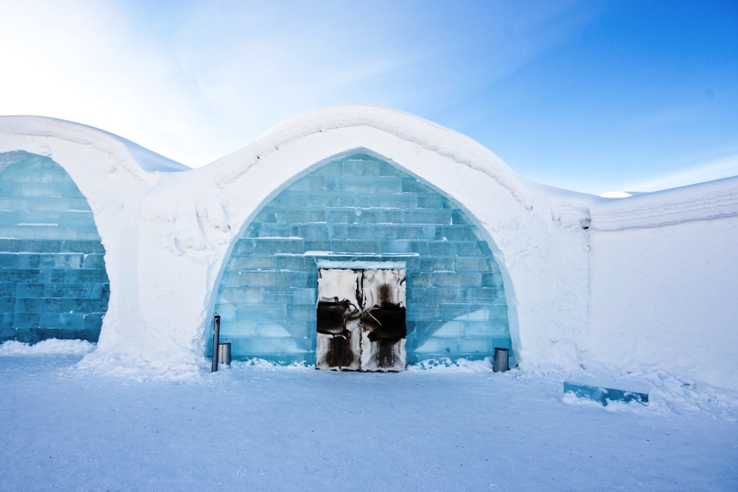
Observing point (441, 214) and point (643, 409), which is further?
point (441, 214)

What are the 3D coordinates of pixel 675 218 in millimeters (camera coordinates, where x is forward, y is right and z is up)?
(4735, 4018, 362)

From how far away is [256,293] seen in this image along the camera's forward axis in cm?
541

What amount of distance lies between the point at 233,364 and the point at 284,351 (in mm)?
755

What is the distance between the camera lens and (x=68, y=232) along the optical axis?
225 inches

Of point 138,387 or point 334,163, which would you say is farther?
point 334,163

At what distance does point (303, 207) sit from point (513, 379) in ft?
12.8

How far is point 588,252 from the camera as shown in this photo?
5419 mm

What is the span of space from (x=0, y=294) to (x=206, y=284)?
146 inches

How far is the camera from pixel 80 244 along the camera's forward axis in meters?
5.71

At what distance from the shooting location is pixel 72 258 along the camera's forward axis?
569cm

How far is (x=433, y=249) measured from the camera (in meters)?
5.56

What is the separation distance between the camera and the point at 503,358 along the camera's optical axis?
5265mm

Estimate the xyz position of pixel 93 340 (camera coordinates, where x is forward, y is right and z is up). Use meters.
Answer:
(5.70, -4.47, -1.53)

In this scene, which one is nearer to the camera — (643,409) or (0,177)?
(643,409)

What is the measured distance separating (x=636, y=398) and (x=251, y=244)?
5.33 metres

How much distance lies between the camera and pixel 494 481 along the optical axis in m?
2.68

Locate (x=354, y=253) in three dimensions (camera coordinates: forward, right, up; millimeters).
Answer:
(5467, -230, -115)

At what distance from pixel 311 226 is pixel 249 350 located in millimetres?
2094

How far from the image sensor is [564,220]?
5409 mm

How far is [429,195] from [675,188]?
326 cm
